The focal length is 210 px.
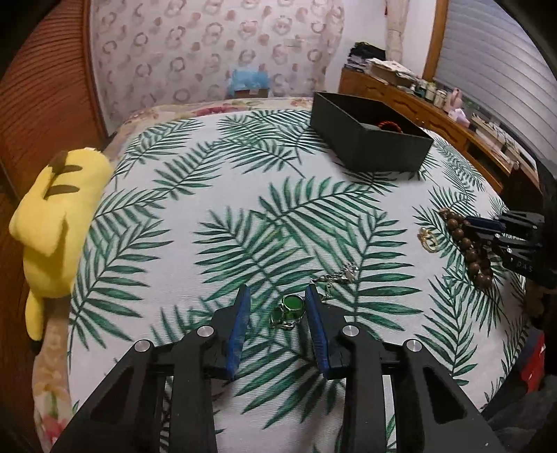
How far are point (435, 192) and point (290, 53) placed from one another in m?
2.070

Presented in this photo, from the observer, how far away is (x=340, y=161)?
23.5 centimetres

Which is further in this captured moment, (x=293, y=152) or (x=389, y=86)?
(x=389, y=86)

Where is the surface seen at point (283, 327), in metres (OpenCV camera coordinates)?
(0.003, 0.054, 0.121)

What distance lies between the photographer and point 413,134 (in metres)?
0.233

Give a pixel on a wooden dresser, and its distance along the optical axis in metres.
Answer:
[434,115], 0.984 metres

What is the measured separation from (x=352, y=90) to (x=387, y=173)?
209.3 cm

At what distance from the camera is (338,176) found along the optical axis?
0.216 metres

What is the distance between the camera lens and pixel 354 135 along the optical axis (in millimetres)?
197

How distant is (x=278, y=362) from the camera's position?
10.7 centimetres

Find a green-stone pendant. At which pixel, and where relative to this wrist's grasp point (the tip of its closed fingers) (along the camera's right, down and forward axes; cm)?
(292, 304), offset (0.9, 0.6, -0.7)

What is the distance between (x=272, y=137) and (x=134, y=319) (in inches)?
9.87

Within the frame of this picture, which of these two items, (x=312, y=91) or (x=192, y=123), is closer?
(x=192, y=123)

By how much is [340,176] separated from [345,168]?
19 millimetres

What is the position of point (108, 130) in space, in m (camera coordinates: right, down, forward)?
(-1.681, -1.059, 1.424)

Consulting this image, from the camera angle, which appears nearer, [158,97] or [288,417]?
[288,417]

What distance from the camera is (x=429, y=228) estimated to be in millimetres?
182

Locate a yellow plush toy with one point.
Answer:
[59, 209]

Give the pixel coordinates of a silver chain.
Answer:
(342,273)

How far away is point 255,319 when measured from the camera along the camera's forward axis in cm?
12.3

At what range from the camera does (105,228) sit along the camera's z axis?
15.3 cm
